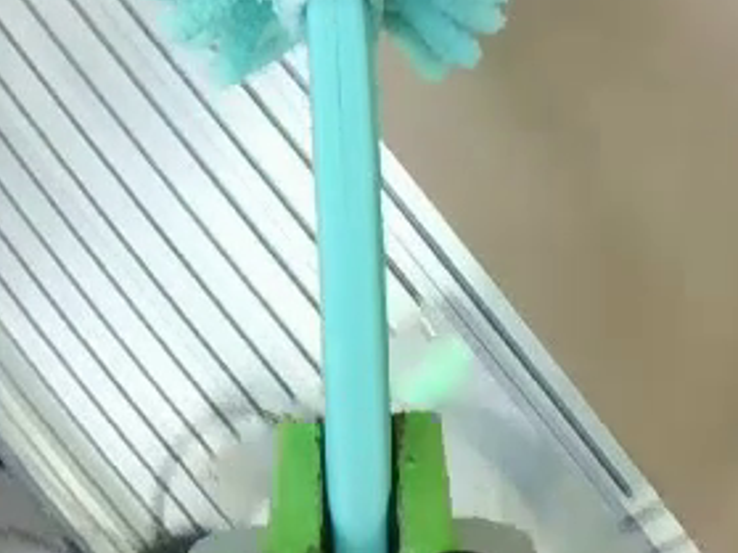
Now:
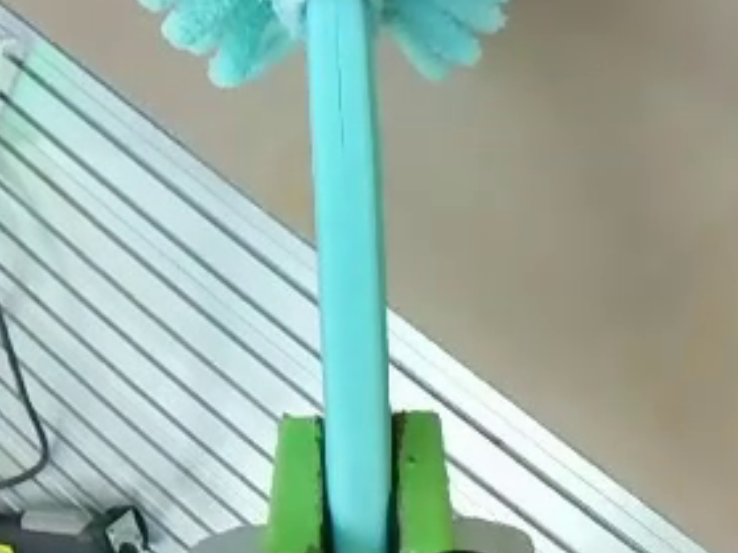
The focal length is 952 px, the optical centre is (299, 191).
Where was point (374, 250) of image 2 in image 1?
moved
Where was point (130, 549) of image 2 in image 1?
out of view
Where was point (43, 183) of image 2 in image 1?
out of view
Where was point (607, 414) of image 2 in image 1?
out of view
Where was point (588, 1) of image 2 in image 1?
out of view
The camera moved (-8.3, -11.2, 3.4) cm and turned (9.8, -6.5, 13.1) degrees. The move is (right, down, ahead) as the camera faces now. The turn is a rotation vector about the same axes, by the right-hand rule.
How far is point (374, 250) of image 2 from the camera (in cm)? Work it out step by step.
Same point in image 1: it moved, so can't triangulate
Depth ≈ 12.8 cm
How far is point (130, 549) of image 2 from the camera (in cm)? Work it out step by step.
Same point in image 1: out of view, so can't triangulate
Depth ≈ 68.5 cm
